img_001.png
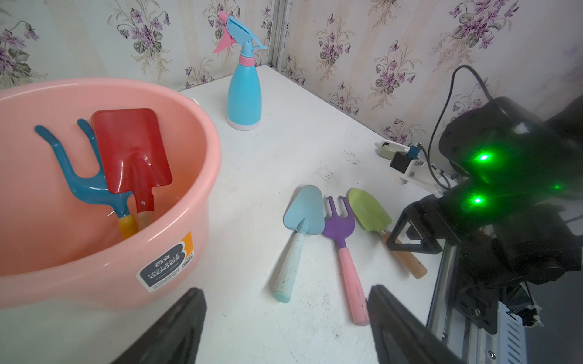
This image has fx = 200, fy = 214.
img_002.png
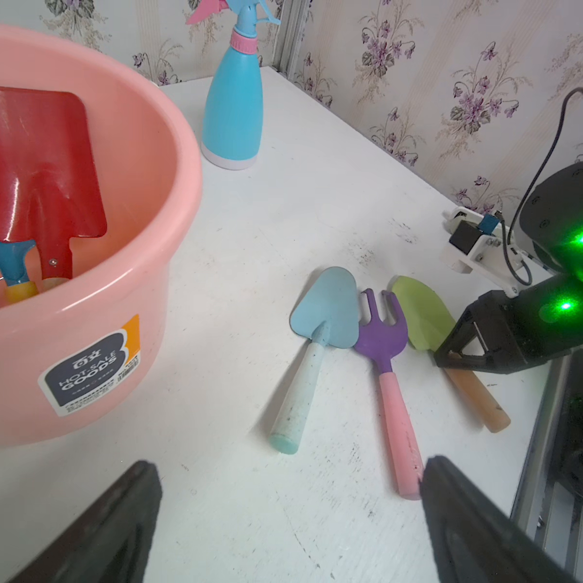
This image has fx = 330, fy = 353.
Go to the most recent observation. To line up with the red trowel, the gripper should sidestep left.
